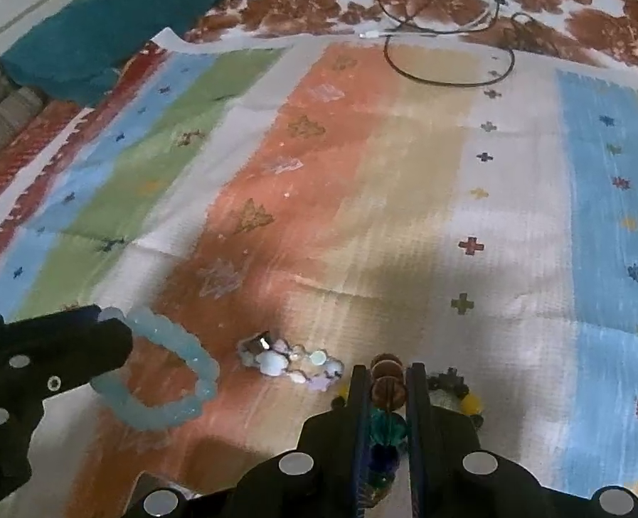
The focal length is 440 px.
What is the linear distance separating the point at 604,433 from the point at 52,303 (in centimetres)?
47.2

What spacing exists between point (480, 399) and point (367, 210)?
0.187 m

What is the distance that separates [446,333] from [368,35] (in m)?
0.488

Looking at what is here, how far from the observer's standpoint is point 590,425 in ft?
0.726

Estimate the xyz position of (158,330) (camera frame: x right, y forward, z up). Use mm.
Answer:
(-62, 157, -26)

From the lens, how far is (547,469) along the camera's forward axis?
0.212m

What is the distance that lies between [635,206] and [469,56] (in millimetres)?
312

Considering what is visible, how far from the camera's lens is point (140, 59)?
25.54 inches

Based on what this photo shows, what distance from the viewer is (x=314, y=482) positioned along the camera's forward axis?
0.075 meters

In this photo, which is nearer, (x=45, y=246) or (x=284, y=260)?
(x=284, y=260)

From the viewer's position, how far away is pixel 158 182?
449 millimetres

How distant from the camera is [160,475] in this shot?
251 mm

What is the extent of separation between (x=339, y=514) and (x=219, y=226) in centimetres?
33.9

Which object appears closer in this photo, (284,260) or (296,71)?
(284,260)

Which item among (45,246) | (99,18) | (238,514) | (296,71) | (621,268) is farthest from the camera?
(99,18)

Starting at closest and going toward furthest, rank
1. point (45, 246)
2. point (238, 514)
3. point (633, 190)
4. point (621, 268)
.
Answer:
1. point (238, 514)
2. point (621, 268)
3. point (633, 190)
4. point (45, 246)

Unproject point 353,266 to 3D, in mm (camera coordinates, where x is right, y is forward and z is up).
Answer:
(27, 339, -6)

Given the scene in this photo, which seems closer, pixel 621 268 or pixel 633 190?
pixel 621 268

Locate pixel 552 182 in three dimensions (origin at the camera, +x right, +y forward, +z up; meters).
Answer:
(0.213, 0.359, 0.074)

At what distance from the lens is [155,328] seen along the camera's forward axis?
157mm

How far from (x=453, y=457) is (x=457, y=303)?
233 millimetres

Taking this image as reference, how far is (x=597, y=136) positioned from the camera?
0.394 m

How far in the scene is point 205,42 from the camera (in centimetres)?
68.6
